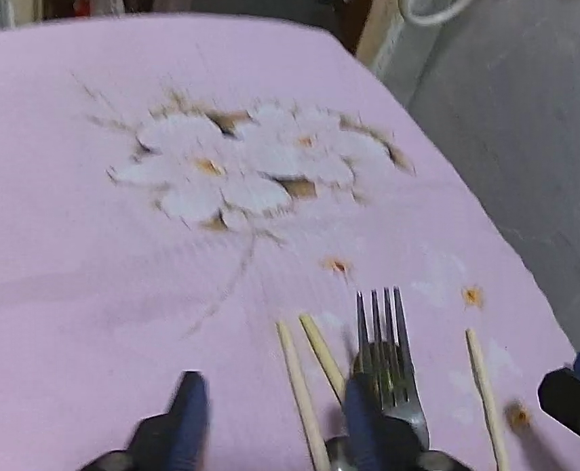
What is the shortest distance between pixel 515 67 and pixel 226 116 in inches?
25.35

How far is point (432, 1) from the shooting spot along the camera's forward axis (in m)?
0.75

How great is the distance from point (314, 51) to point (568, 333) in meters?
0.60

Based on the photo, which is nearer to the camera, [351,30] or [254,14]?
[351,30]

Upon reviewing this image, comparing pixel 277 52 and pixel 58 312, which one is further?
pixel 277 52

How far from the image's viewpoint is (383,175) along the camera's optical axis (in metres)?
0.26

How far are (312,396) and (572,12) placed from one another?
0.74 m

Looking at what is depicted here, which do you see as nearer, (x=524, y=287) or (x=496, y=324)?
(x=496, y=324)

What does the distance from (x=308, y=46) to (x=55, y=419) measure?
371mm

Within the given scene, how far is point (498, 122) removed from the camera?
28.06 inches

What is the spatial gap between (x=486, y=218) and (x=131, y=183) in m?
0.22

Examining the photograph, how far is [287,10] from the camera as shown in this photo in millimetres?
1071

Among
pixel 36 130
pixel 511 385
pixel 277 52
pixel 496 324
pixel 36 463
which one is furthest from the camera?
pixel 277 52

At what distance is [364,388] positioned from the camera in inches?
4.39

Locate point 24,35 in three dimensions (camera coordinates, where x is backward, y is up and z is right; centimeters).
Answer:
(-28.4, 18.4, -23.0)

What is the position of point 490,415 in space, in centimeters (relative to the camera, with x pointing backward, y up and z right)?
(-15.0, -7.4, 8.6)

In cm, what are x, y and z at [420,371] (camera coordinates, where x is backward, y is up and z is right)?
(-15.8, -5.4, 5.4)

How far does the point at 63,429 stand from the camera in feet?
0.36

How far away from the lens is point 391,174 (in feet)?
0.85

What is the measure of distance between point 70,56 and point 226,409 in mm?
293

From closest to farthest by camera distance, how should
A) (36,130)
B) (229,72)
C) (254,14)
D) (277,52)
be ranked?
1. (36,130)
2. (229,72)
3. (277,52)
4. (254,14)

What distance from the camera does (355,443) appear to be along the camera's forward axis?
3.95 inches

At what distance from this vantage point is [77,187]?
0.616ft
